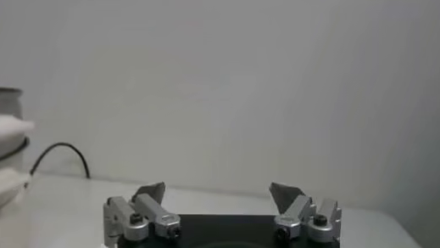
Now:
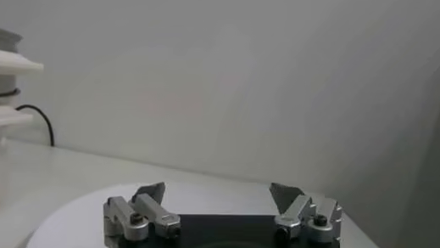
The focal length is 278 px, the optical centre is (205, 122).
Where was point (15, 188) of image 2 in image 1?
[43, 235]
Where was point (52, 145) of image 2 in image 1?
[88, 177]
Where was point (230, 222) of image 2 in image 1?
on the gripper
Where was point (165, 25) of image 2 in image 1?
[176, 41]
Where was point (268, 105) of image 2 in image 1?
[302, 111]
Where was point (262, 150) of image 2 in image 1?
[302, 163]
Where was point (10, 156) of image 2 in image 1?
[47, 195]
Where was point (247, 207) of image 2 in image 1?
hidden
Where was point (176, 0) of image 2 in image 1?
[184, 12]
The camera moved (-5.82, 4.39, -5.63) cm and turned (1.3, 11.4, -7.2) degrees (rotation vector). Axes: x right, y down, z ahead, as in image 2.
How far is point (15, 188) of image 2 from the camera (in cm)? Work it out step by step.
Match in image 1: (43, 235)
Lens distortion: small
With the camera's turn undone = (43, 235) rotated by (-1.3, -11.4, 7.2) degrees = (-61, 233)
Shift in x = -61 - 15 = -76 px
Pixels from centre = -61 - 205 = -266 px
Depth = (focal length * move right - pixels from centre * move ahead) / shift = (278 * (-5.82) - (-266) * (-5.63)) / (-76) = (-1617.96 - 1497.58) / (-76) = -3115.54 / (-76) = 41.0 cm
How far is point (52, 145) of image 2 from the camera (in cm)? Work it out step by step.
Match in image 1: (88, 177)
Lens distortion: small
With the camera's turn undone = (88, 177) rotated by (-1.3, -11.4, 7.2) degrees = (8, 170)
Shift in x = 8 - 52 = -44 px
Pixels from centre = 8 - 205 = -197 px
Depth = (focal length * move right - pixels from centre * move ahead) / shift = (278 * (-5.82) - (-197) * (-5.63)) / (-44) = (-1617.96 - 1109.11) / (-44) = -2727.07 / (-44) = 62.0 cm
